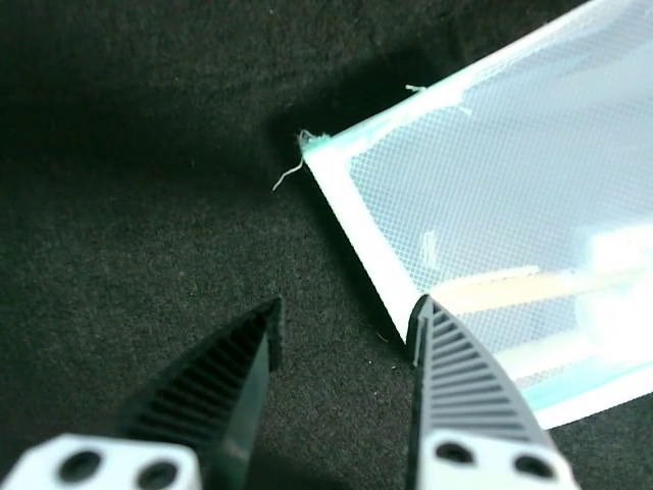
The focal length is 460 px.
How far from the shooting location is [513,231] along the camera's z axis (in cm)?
17.4

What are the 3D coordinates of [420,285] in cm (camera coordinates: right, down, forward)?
(4.1, 1.8, 18.1)

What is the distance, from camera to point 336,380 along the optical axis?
0.199 metres

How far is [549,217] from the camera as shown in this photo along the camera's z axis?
172 mm

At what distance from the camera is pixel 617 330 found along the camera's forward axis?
0.612 feet

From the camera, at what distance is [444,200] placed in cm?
17.0

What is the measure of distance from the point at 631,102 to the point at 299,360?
155mm

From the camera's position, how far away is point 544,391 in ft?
0.617

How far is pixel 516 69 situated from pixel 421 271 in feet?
0.253

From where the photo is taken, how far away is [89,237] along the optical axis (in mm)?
177

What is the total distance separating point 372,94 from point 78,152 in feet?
0.348

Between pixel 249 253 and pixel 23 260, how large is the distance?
88 millimetres

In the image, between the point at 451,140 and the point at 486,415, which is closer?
the point at 486,415

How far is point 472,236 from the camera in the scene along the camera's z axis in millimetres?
174

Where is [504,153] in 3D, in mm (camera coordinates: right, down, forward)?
(66, -30, 164)

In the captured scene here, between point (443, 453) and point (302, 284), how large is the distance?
0.364 ft

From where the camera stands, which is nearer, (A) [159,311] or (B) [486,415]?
(B) [486,415]

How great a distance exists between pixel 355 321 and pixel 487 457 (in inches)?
4.57

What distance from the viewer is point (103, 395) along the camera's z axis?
20.2cm

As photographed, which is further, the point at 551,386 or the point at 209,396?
the point at 551,386

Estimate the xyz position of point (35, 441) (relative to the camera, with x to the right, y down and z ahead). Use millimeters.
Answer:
(-127, 92, 209)
